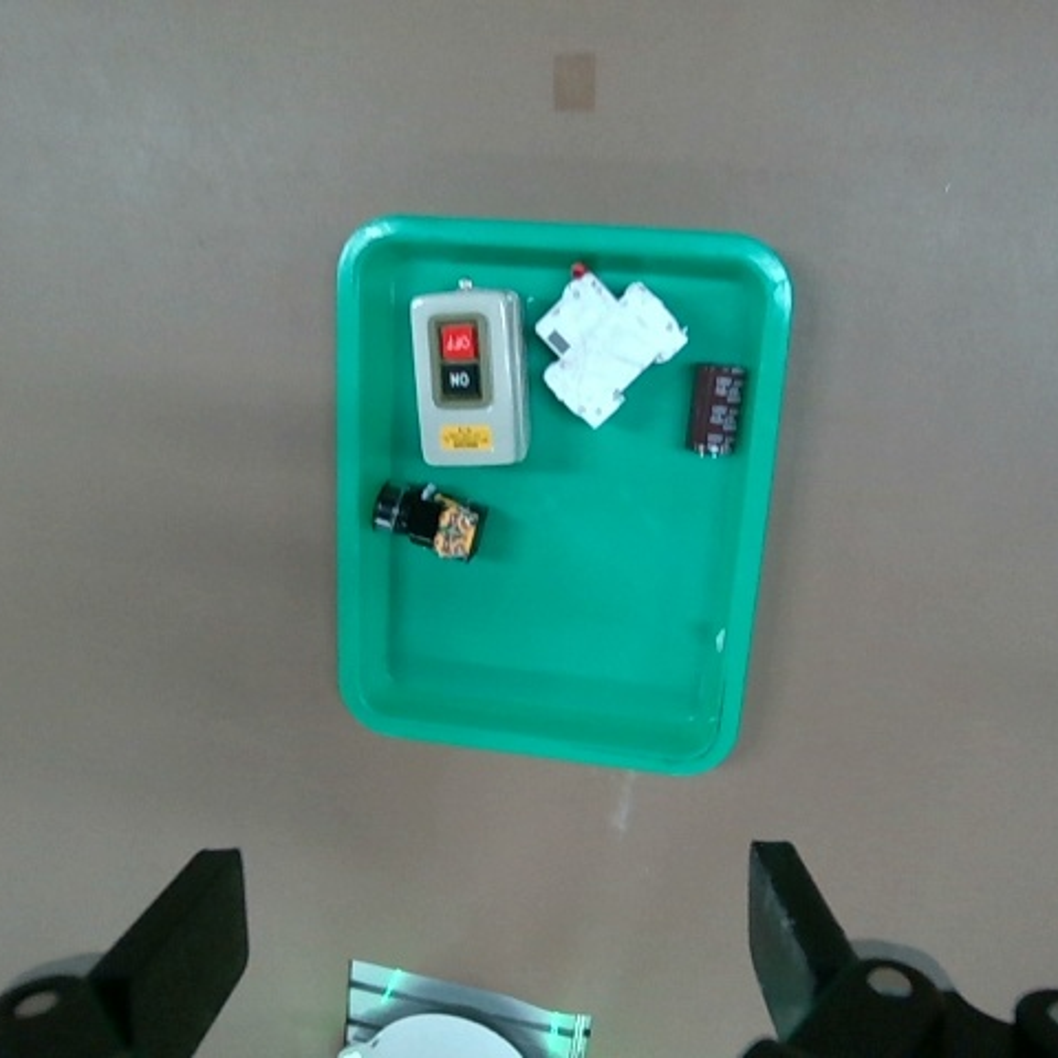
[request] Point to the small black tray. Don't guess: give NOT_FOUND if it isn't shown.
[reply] NOT_FOUND
